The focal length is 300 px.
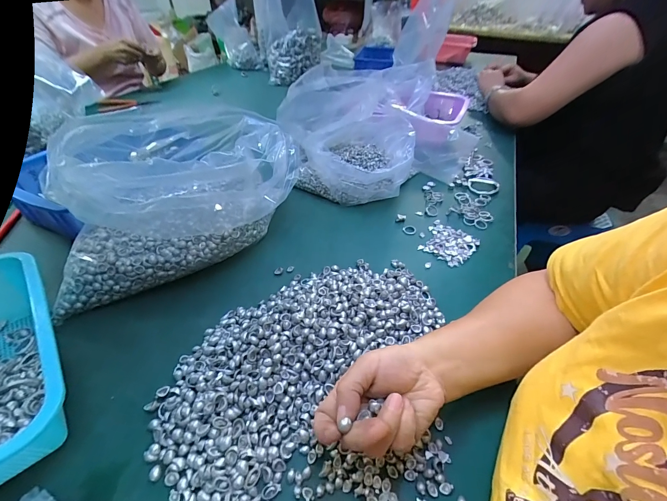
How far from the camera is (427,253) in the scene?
0.47 metres

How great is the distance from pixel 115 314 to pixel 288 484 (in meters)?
0.30

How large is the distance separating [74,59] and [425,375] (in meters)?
1.47

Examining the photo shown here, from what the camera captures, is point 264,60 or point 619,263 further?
point 264,60

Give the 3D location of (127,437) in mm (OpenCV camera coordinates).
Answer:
(-197, 179, 288)

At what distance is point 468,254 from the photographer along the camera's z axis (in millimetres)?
467

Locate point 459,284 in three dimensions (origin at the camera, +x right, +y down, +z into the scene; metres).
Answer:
(0.183, 0.049, 0.436)

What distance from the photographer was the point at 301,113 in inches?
25.50

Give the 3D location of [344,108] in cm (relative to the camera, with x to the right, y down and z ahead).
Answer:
(2.2, -28.6, 60.6)

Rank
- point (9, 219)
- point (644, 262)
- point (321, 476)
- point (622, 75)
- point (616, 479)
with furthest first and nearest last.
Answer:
1. point (622, 75)
2. point (9, 219)
3. point (321, 476)
4. point (644, 262)
5. point (616, 479)

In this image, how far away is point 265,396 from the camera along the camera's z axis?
0.997 feet

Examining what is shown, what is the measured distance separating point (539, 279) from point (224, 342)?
357 millimetres

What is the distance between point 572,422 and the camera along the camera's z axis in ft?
0.61

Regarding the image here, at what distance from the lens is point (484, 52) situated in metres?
1.01

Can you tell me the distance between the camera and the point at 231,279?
1.481ft

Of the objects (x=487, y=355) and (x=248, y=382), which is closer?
(x=487, y=355)

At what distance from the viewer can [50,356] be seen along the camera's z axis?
0.28 m

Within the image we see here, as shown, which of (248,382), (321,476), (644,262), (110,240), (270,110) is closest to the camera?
(644,262)

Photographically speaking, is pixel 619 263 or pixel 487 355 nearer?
pixel 619 263

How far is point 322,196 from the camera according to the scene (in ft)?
1.93

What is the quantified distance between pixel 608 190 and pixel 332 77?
30.59 inches

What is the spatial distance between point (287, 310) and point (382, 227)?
24.2cm

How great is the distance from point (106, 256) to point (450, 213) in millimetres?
525
